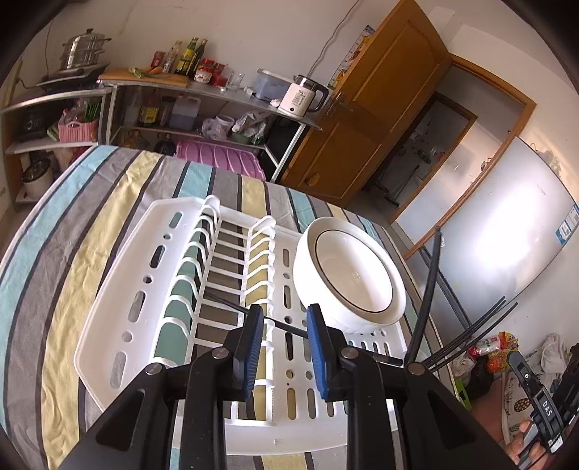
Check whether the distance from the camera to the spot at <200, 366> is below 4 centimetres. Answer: No
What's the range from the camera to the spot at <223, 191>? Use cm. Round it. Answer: I'd estimate 35 centimetres.
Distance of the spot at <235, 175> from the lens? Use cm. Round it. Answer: About 40 centimetres from the camera.
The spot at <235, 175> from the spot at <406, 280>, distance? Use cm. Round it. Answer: 44 centimetres
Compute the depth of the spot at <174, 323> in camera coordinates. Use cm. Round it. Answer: Somewhere near 17 centimetres.
